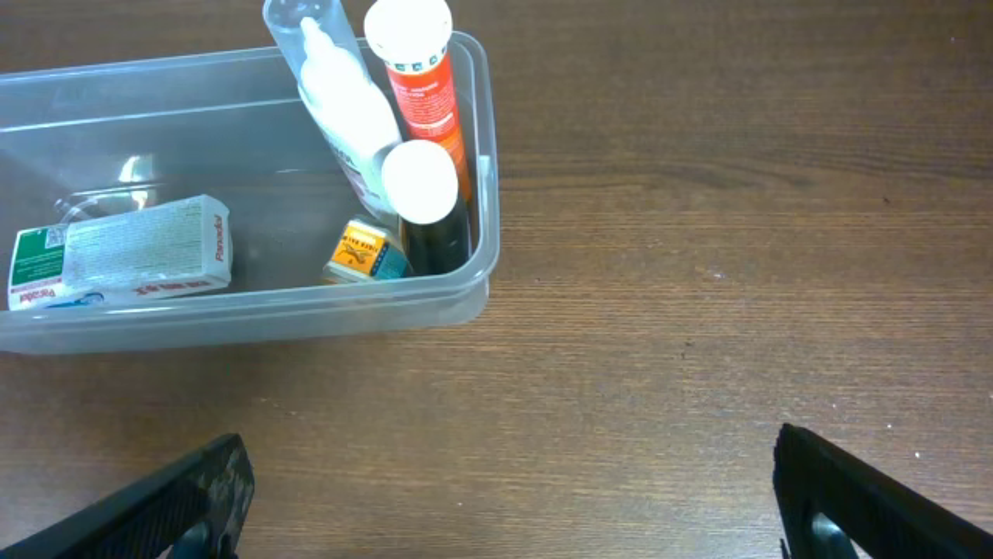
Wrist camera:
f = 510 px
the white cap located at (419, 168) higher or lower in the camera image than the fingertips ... Higher
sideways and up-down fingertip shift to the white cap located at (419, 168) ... Left 30 mm, up 26 mm
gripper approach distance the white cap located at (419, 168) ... 134 mm
